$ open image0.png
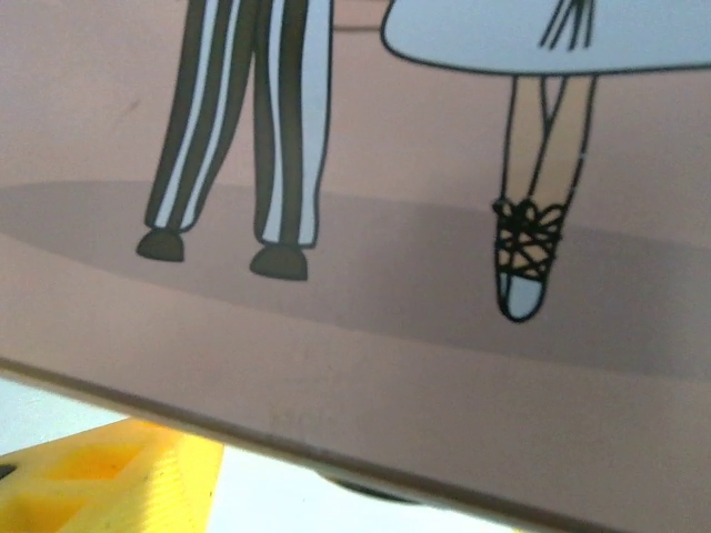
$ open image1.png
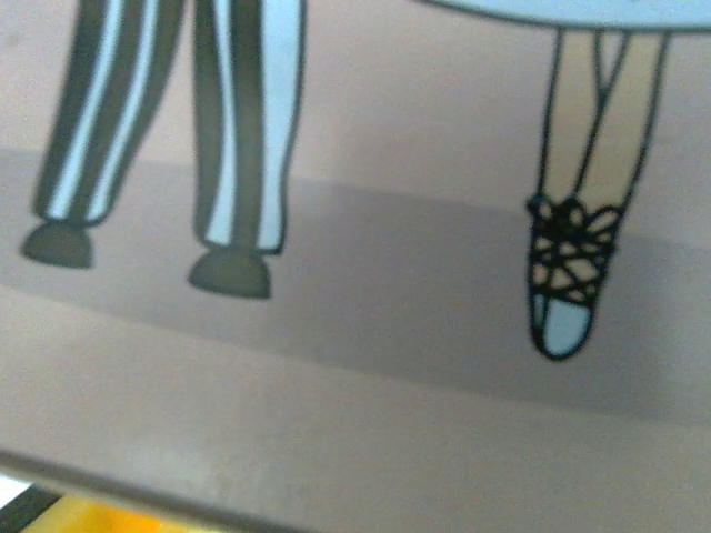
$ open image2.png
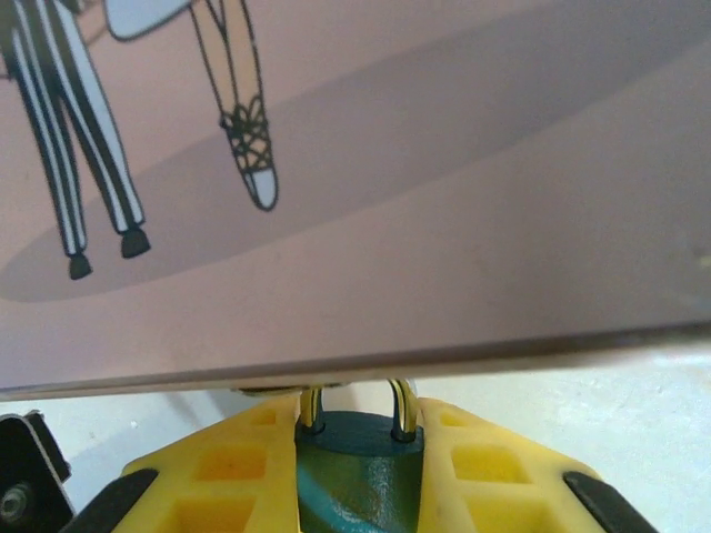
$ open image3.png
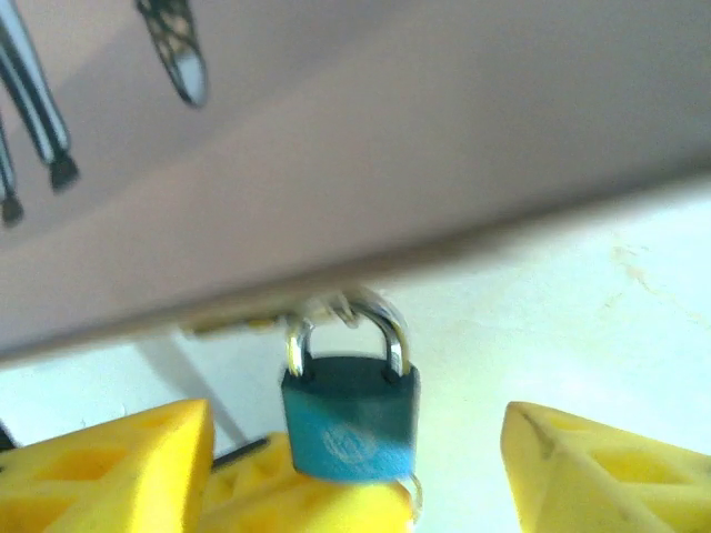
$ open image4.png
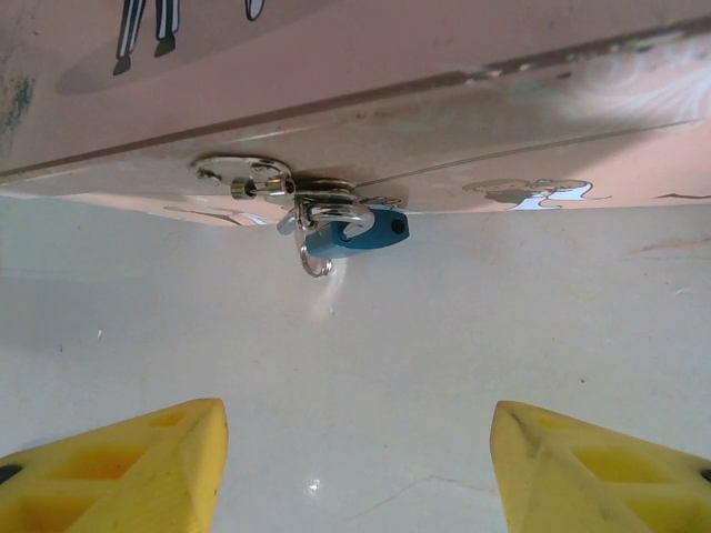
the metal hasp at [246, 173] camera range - 8.6 centimetres
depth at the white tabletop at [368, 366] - 15.2 centimetres
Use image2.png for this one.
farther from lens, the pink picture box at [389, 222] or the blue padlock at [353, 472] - The blue padlock
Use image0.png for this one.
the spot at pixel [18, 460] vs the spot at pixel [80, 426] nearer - The spot at pixel [18, 460]
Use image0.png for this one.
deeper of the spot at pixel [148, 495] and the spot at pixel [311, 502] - The spot at pixel [311, 502]
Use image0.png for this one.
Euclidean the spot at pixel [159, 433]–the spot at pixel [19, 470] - 1.9 centimetres
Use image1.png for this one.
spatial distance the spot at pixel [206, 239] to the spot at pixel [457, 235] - 7.0 centimetres
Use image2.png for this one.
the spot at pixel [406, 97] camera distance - 3.8 centimetres
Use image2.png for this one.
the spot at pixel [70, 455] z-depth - 28.5 centimetres
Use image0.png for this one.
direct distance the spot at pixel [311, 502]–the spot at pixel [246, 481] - 2.3 centimetres
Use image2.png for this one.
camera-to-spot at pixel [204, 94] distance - 4.9 centimetres
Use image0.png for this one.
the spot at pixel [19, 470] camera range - 6.3 centimetres
